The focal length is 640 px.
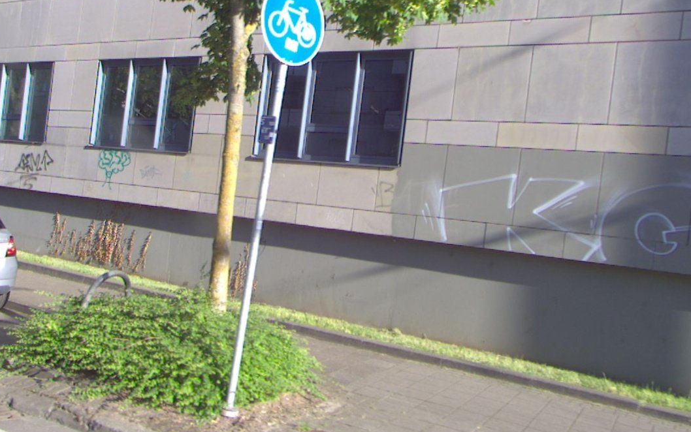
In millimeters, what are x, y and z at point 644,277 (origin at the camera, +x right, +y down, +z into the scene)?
(3542, 711, 8041)

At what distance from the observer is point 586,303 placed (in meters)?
8.27

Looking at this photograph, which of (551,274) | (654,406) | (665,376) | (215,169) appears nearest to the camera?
(654,406)

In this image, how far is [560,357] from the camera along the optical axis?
8.36m

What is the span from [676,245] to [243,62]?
536 centimetres

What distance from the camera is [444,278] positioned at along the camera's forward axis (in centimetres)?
907

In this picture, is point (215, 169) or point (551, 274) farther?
point (215, 169)

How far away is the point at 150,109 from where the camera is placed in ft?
45.2

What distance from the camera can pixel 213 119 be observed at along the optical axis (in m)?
10.8

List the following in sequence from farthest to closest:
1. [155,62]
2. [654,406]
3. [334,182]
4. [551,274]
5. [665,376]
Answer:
1. [155,62]
2. [334,182]
3. [551,274]
4. [665,376]
5. [654,406]

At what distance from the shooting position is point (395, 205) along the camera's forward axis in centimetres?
930

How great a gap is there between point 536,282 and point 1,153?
1121 centimetres

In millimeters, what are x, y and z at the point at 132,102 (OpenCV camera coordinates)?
(-4027, -2073, 11907)

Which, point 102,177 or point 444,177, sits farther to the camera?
point 102,177

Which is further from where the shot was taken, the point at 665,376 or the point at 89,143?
the point at 89,143

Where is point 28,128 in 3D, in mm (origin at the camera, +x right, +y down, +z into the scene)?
(-6792, -1810, 13256)

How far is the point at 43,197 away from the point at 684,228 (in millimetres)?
11382

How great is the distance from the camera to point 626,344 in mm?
8072

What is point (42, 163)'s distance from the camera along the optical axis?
12.8 metres

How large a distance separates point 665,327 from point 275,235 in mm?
5527

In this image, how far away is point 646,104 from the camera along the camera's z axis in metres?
8.04

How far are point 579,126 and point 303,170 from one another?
12.9 feet

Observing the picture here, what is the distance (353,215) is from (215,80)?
10.2 ft
